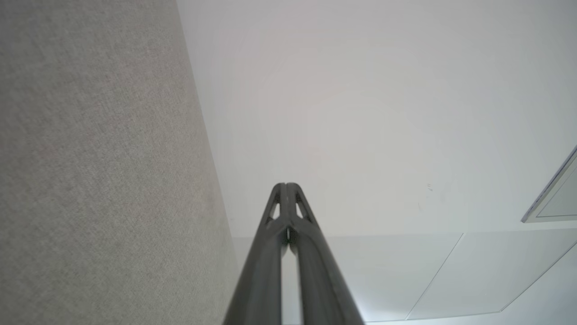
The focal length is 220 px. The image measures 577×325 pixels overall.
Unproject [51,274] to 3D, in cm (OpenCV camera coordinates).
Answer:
(-14.8, 7.4, 12.9)

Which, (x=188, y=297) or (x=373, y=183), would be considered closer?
(x=188, y=297)

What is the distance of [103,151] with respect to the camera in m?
0.169

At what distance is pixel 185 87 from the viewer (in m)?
0.316

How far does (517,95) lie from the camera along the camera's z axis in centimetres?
49.5

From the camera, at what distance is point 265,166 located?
67.2 centimetres

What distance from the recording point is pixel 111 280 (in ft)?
0.568

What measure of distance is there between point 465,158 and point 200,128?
0.683 meters

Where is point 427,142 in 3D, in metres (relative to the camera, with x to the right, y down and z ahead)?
(0.374, -0.034, 0.588)

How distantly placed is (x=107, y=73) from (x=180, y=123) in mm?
124

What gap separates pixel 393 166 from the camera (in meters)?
0.639

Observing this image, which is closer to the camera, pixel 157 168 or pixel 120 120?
pixel 120 120

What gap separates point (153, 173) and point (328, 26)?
436mm

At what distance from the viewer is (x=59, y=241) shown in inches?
5.29

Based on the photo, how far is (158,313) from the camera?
9.14 inches

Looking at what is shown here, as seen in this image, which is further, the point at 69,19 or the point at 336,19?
the point at 336,19

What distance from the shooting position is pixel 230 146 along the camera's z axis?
0.635m

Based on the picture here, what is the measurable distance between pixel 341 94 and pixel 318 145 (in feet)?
0.497

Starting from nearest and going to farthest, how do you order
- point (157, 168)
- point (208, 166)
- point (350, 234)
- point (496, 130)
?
point (157, 168) < point (208, 166) < point (496, 130) < point (350, 234)

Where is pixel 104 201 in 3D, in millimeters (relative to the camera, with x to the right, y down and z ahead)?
(-142, 36, 169)

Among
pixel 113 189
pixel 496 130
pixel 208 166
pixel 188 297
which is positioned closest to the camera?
pixel 113 189

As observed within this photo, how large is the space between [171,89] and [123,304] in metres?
0.228

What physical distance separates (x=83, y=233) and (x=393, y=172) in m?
0.675
